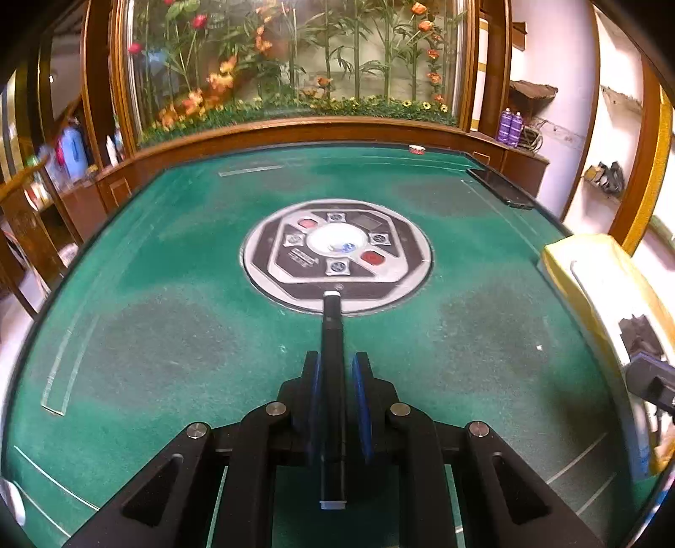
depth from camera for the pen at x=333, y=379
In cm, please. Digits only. 14.3
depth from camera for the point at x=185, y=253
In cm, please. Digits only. 25.3
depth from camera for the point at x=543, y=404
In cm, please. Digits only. 13.0
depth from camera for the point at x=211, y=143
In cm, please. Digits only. 98.0
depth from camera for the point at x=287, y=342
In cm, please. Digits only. 17.7
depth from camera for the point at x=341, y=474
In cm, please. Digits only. 10.1
